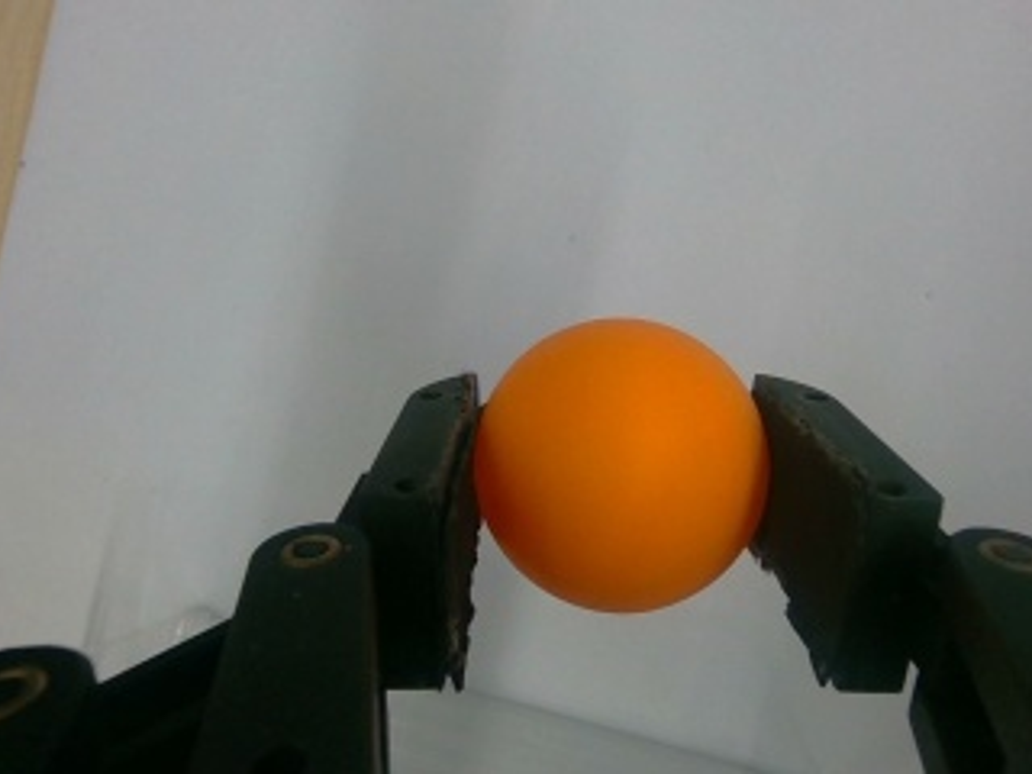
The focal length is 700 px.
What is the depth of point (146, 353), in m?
0.296
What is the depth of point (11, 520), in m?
0.303
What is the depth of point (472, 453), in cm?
8.8
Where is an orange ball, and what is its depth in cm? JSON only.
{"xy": [617, 443], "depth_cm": 7.7}
